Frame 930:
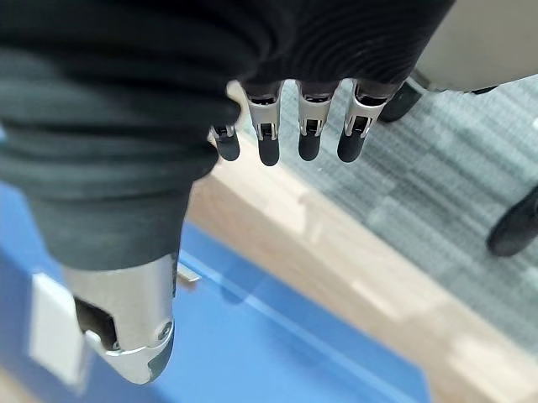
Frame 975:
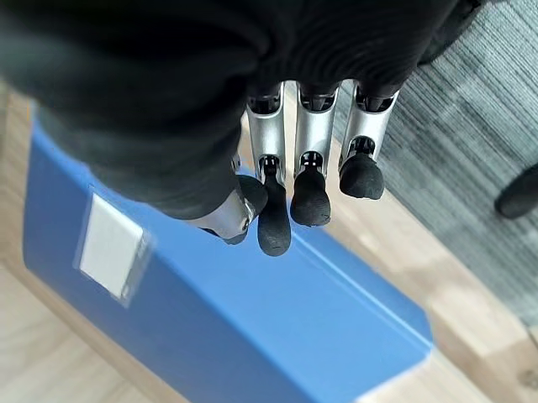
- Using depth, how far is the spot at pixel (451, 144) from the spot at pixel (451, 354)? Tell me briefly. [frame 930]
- 421 millimeters
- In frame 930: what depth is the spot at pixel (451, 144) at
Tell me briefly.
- Maybe 519 millimeters.
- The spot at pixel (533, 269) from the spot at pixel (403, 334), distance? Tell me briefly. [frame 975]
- Somewhere around 612 millimeters.
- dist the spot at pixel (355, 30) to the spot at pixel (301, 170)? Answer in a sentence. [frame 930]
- It's about 555 millimeters.
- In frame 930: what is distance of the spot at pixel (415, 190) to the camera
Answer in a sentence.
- The spot at pixel (415, 190) sits about 555 millimeters away.
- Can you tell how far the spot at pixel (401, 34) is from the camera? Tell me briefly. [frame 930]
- Roughly 66 millimeters from the viewpoint.
